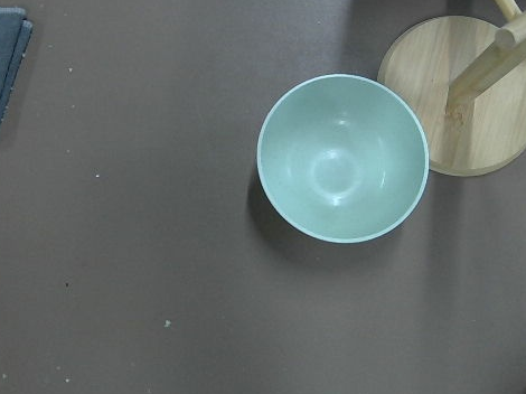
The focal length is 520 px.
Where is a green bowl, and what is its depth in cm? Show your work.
Position in the image: (343, 159)
Endpoints: (256, 158), (428, 158)
Apparent span = 428 - 256 = 172 px
Actual span ≈ 13.4 cm
Distance = focal length * actual span / apparent span = 520 * 13.4 / 172 = 40.5 cm
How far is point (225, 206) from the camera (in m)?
0.45
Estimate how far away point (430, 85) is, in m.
0.47
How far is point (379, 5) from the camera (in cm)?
49.7
